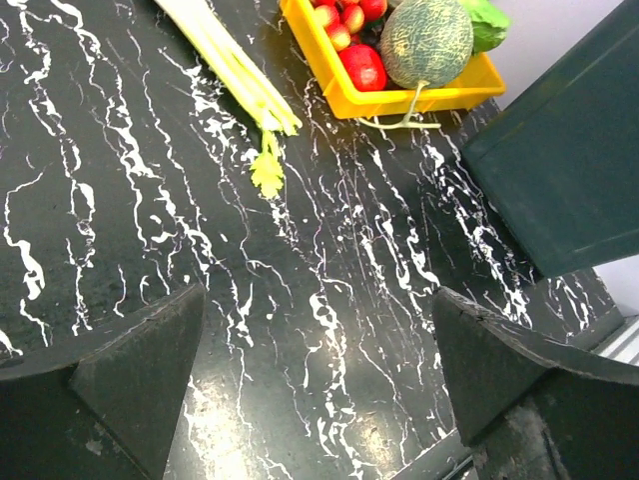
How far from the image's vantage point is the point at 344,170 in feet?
1.72

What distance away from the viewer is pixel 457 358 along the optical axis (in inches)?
4.71

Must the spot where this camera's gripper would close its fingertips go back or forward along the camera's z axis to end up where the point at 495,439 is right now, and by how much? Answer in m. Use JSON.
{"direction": "back", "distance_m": 0.056}

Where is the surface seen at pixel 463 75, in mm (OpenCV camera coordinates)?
(269, -316, 726)

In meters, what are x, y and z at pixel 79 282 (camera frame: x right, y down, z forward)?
(-0.209, 0.034, 0.334)

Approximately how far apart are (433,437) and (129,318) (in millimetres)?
421

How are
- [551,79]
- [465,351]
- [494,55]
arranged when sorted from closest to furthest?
[465,351], [551,79], [494,55]

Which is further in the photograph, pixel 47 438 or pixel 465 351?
pixel 465 351

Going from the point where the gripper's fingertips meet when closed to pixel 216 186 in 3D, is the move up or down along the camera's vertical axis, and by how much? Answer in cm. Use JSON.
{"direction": "up", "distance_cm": 8.2}

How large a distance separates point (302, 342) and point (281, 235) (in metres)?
0.12

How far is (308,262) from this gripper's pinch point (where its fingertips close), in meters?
0.29

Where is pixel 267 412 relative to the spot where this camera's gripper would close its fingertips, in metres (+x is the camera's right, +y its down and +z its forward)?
(-0.048, 0.138, 0.213)

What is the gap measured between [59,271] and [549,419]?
0.37 m

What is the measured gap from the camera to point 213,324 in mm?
371

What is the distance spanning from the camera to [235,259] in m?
0.41

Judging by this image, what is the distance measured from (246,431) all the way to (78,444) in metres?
0.30

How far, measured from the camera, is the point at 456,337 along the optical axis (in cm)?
12.0

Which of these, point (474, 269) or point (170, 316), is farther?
point (474, 269)

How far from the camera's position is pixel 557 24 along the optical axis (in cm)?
71.3

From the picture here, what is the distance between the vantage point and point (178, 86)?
0.46 metres

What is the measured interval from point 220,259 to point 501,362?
34.2cm

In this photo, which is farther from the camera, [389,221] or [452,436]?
[389,221]

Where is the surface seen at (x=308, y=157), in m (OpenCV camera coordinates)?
(-0.017, -0.112, 0.506)

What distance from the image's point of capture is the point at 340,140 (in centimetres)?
54.5

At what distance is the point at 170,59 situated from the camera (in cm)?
46.9

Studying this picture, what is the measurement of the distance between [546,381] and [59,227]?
1.276ft

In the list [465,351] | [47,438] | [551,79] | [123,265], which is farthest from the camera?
[551,79]
